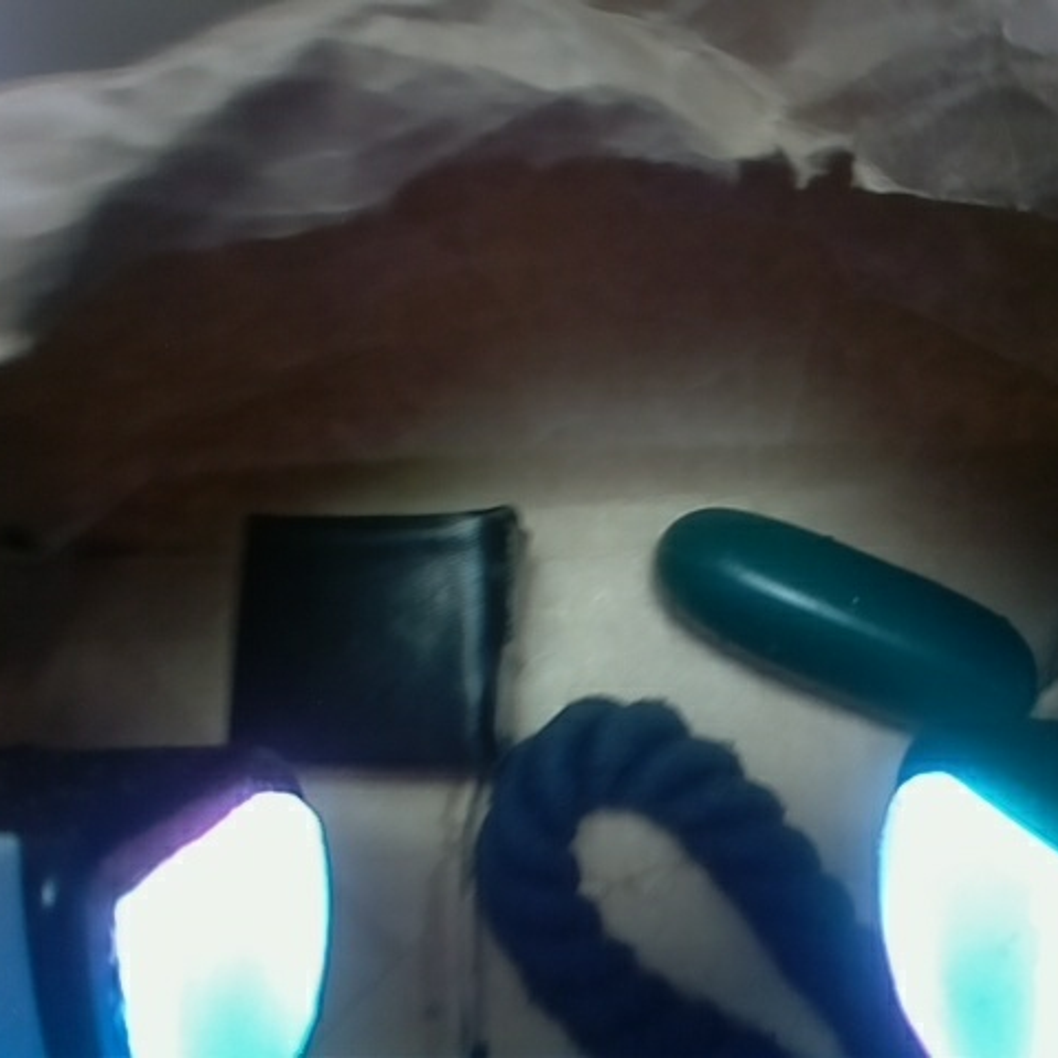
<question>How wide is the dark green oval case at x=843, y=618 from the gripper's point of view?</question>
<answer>27 mm</answer>
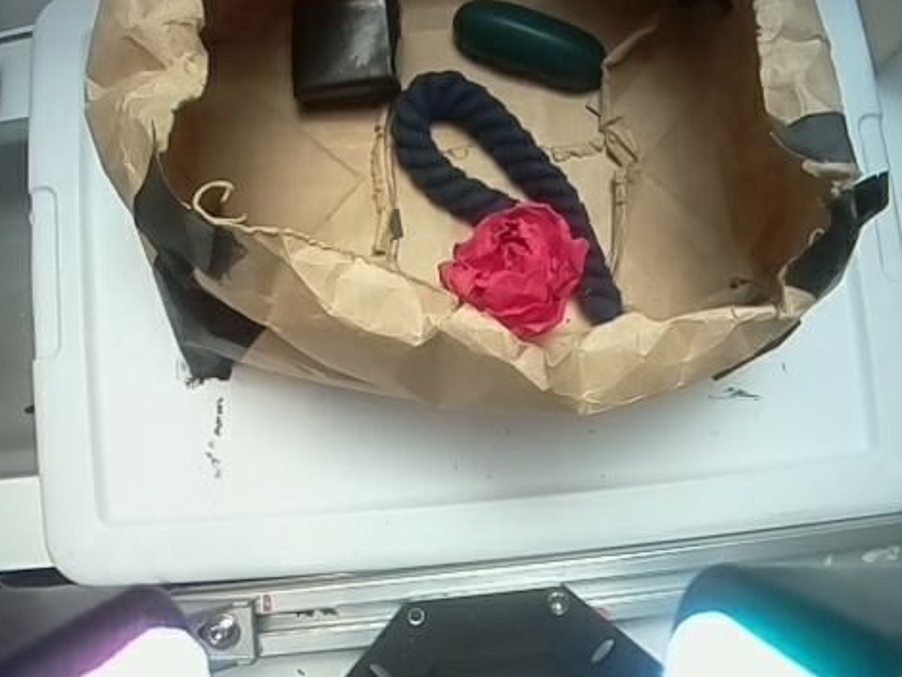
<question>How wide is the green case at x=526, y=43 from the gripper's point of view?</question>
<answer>29 mm</answer>
